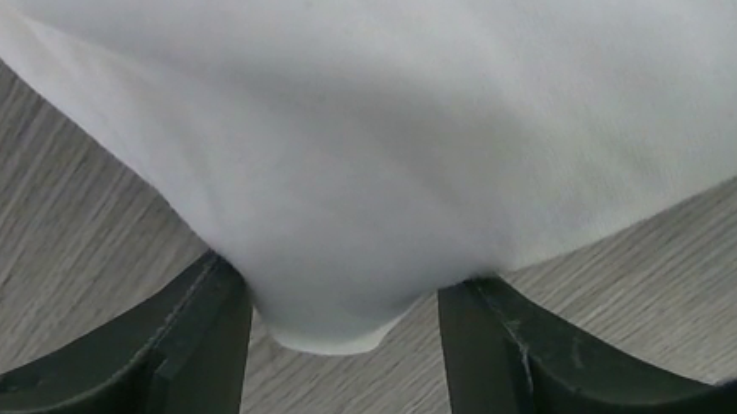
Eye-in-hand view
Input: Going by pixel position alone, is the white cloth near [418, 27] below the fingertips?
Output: Nope.
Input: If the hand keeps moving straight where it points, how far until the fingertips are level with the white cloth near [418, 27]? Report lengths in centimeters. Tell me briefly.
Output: Around 0.7 centimetres to go.
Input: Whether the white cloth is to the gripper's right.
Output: Yep.
